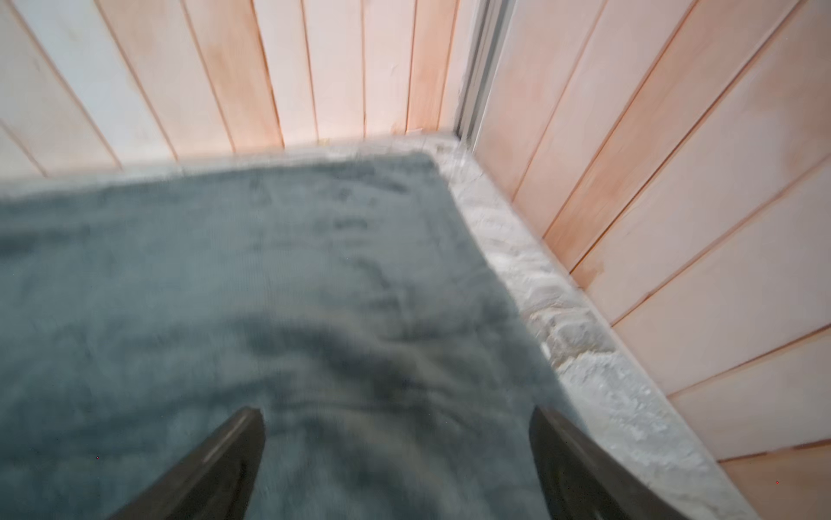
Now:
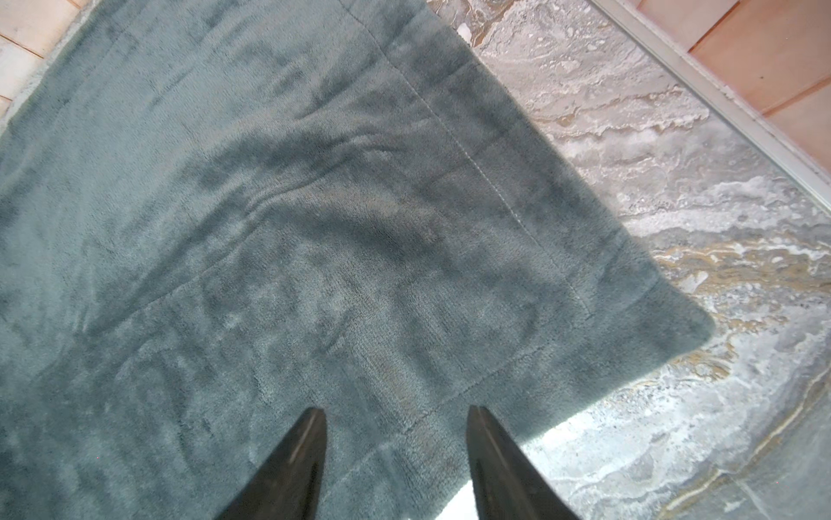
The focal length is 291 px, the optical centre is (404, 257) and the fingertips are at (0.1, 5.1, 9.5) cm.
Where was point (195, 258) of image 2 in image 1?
[184, 426]
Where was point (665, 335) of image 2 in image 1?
out of view
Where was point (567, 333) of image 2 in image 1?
out of view
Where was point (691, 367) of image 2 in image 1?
out of view
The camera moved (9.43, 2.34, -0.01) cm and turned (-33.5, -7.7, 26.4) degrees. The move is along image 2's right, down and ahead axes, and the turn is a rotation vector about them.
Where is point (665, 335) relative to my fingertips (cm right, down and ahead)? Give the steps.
Same point in image 1: out of view, so can't triangulate
Depth by eye ~ 17.2 cm
Right of the camera ~ 15.5 cm
Down from the camera ~ 4.3 cm
From the fingertips = (right, down, depth) - fingertips = (15.5, 4.3, 17.2) - (0.1, 5.1, 9.5) = (15.4, -0.8, 7.7) cm
Between the fingers? no
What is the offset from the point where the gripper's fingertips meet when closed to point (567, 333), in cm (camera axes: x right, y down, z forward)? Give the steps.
Same point in image 1: out of view, so can't triangulate
Depth by eye ~ 18.3 cm
Right of the camera ~ 10.3 cm
Down from the camera ~ 4.4 cm
From the fingertips = (right, down, depth) - fingertips = (10.3, 4.4, 18.3) - (0.1, 5.1, 9.5) = (10.2, -0.7, 8.8) cm
Between the fingers? no
